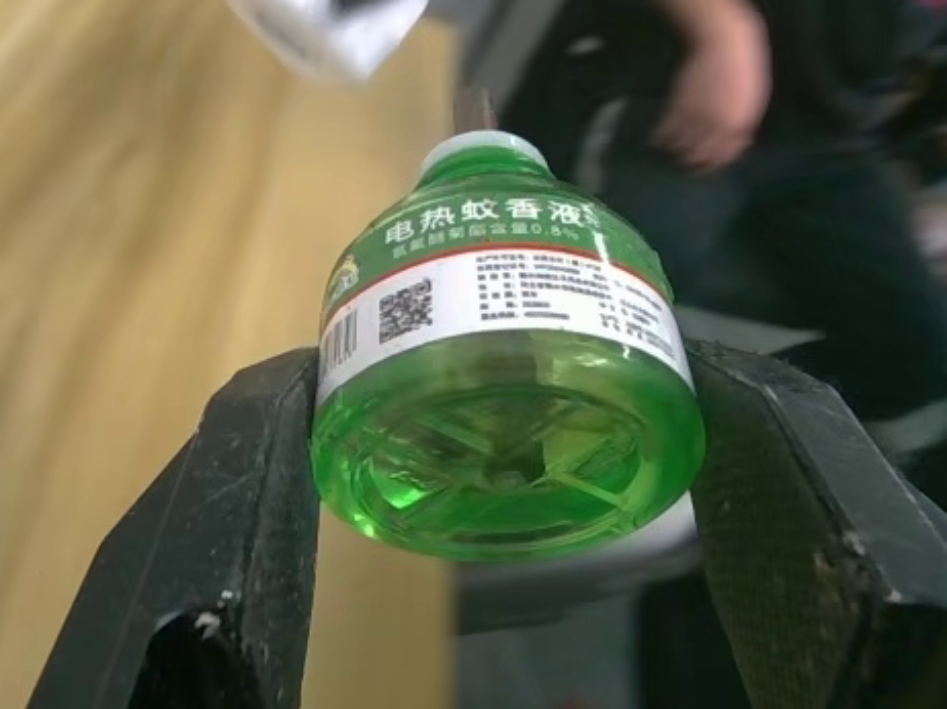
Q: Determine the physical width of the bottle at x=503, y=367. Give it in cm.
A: I'd say 4.0 cm.
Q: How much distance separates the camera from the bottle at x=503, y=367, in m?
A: It's about 0.076 m away.
